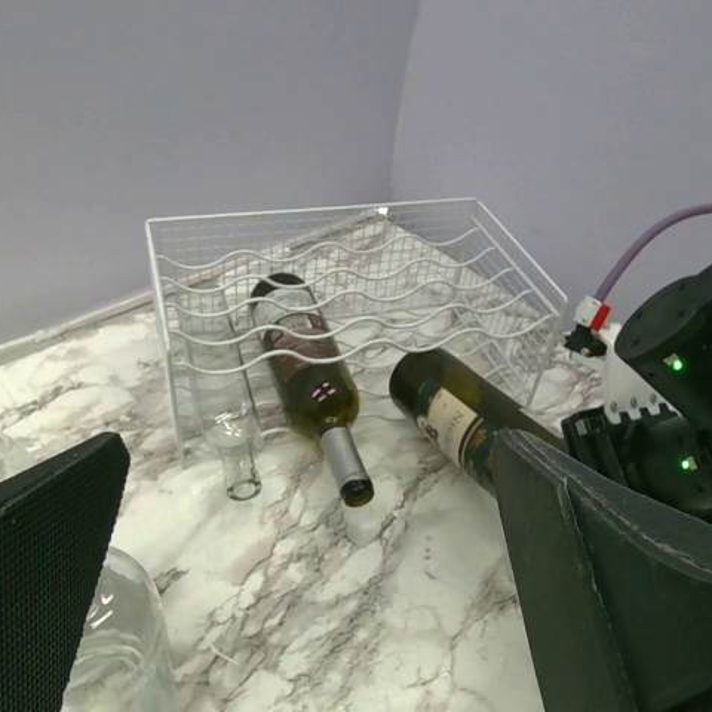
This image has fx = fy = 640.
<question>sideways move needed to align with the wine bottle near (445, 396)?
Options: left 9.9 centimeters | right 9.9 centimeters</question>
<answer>right 9.9 centimeters</answer>
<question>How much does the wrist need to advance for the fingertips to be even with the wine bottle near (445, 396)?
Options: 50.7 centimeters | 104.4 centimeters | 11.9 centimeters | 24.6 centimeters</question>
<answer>24.6 centimeters</answer>
